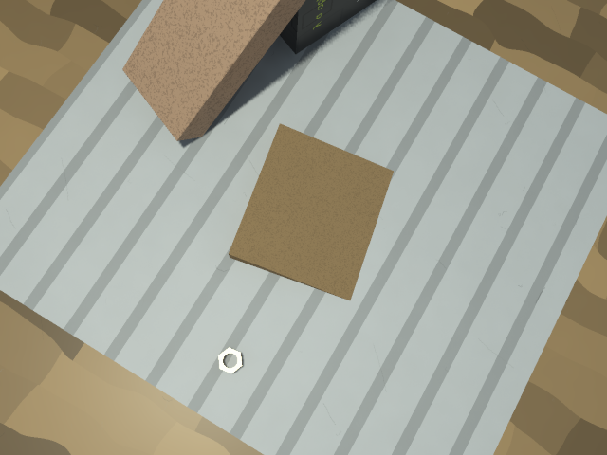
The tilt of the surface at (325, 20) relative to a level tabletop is 90°.
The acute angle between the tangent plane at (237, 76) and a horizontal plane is 90°.
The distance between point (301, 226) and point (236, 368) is 12 cm.
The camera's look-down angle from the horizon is 76°.
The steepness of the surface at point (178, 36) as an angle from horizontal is 44°.
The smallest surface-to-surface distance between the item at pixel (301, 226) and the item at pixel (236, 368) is 6 cm.
